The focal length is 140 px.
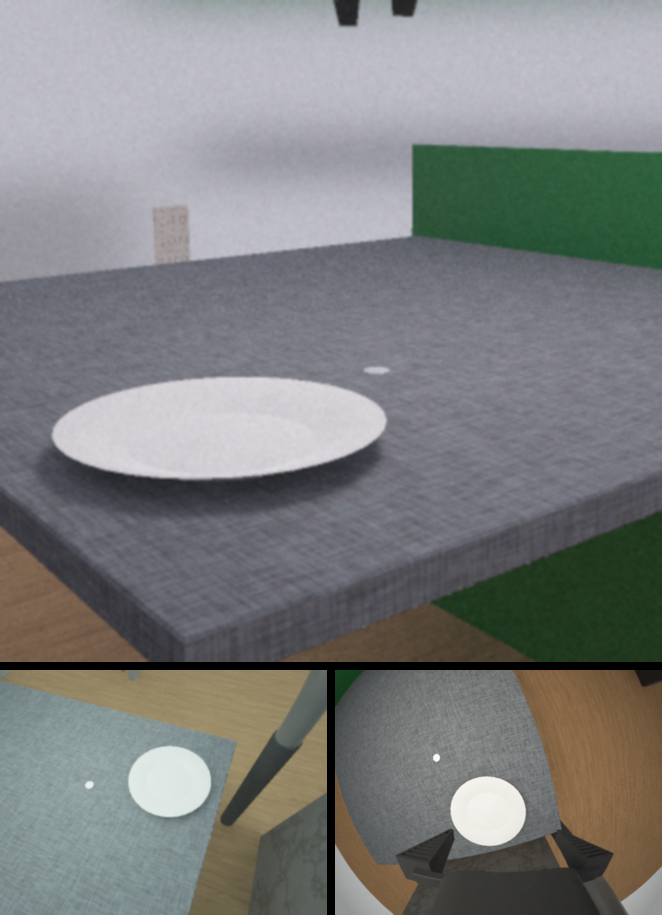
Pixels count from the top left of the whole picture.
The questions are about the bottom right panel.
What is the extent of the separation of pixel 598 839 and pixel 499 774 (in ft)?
5.318

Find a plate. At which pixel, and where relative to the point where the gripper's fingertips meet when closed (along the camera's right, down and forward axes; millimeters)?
(487, 811), offset (-40, 16, 298)

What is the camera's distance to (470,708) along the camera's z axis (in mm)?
349

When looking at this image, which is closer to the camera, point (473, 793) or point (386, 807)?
point (473, 793)

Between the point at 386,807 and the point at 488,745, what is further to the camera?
the point at 386,807

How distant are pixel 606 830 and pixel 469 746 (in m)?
1.732

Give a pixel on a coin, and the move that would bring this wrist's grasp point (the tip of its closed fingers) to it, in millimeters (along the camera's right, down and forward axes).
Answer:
[436,757], offset (-196, -148, 258)

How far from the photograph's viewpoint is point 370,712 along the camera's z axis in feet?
1.085

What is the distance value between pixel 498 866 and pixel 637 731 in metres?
2.091

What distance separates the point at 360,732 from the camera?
13.75 inches

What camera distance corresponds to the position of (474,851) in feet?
1.554

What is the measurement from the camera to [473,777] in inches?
15.87

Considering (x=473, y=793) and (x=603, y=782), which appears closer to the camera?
(x=473, y=793)

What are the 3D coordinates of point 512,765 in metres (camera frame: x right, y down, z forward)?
(0.041, -0.076, 0.393)

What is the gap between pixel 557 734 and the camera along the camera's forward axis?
1020 millimetres

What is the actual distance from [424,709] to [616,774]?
1680 mm

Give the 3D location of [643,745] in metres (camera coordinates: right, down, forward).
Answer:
(1.815, -0.589, 0.978)

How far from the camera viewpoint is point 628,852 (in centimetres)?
140.0

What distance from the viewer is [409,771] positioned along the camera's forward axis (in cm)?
39.8
